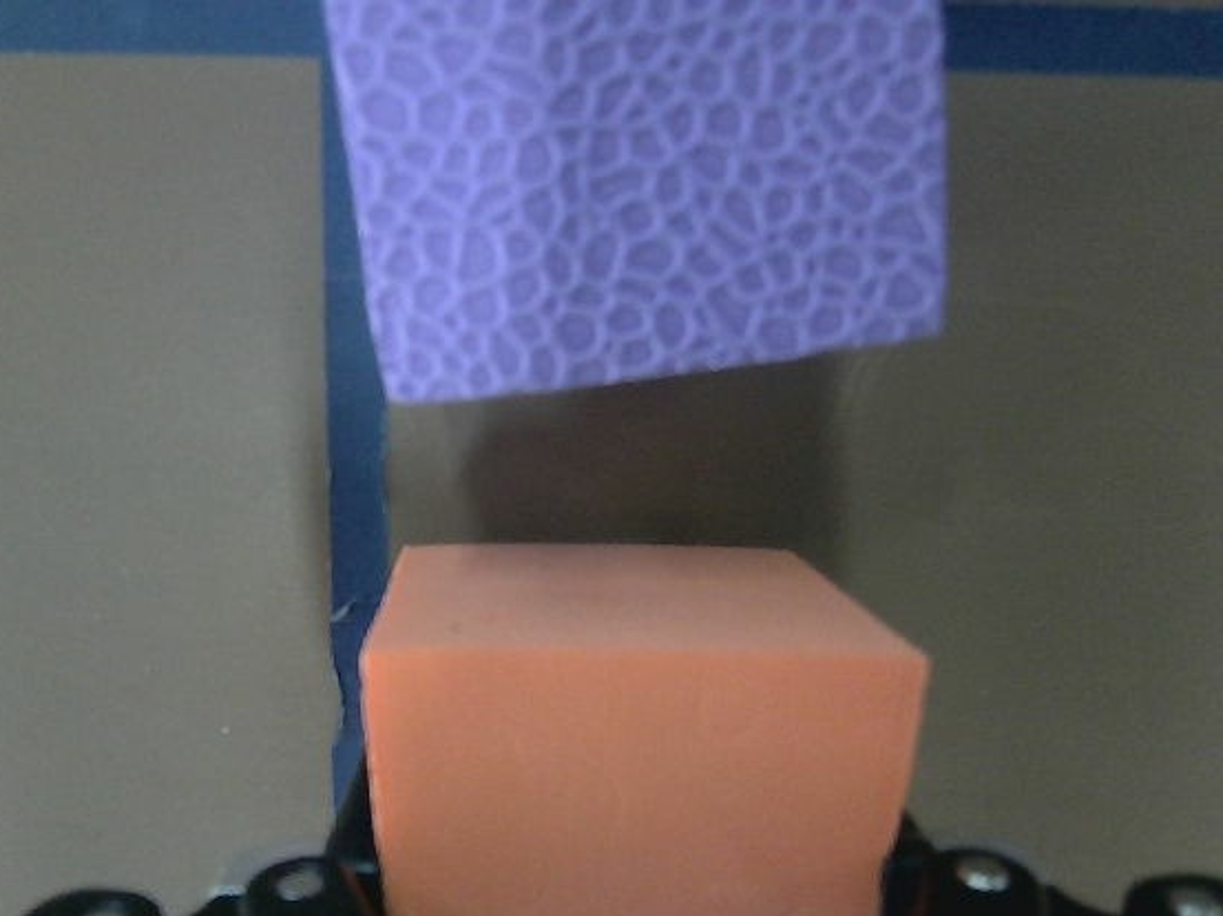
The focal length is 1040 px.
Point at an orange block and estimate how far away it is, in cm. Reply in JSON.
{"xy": [640, 751], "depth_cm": 11.2}
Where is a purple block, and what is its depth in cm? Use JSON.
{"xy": [611, 189], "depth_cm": 10.2}
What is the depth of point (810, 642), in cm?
11.4
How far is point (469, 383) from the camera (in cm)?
10.7
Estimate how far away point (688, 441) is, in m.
0.17
